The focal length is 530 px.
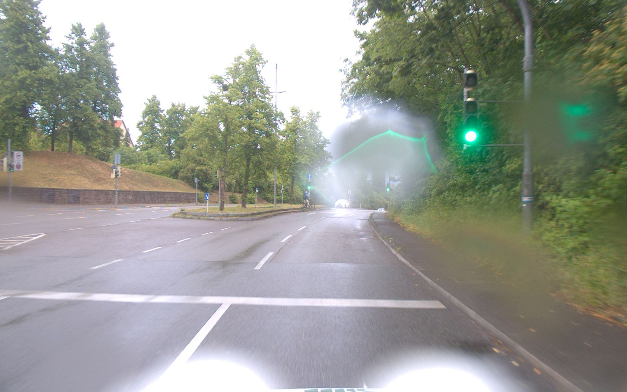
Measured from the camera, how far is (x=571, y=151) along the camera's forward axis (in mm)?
8384

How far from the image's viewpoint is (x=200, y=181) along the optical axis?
70725 mm

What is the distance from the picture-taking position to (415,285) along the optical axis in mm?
9089

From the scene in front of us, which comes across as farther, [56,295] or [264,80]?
[264,80]

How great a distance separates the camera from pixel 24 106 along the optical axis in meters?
47.7

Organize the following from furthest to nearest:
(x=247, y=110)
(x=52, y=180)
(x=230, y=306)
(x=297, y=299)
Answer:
(x=52, y=180) → (x=247, y=110) → (x=297, y=299) → (x=230, y=306)

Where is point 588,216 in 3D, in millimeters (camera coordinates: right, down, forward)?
(4074, 337, 7954)

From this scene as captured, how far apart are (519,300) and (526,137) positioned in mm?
4555

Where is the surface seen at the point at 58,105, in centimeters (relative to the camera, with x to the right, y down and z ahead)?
(-2810, -902, 5689)

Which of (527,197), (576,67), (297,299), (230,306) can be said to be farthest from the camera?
(527,197)

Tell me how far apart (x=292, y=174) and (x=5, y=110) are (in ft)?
90.2

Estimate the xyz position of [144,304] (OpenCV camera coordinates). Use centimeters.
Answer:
(-238, 146, 721)

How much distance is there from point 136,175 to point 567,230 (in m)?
57.2

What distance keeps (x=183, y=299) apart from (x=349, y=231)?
15239 mm

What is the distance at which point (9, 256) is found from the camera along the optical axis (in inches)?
464

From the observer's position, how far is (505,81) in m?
13.4

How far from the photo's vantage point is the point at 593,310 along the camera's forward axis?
6467 millimetres

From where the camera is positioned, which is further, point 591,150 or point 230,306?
point 591,150

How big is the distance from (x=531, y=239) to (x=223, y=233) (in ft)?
43.1

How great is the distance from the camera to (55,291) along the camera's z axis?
8.08m

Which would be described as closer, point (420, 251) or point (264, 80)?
point (420, 251)

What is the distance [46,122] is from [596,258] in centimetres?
5973

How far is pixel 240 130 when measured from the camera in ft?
113
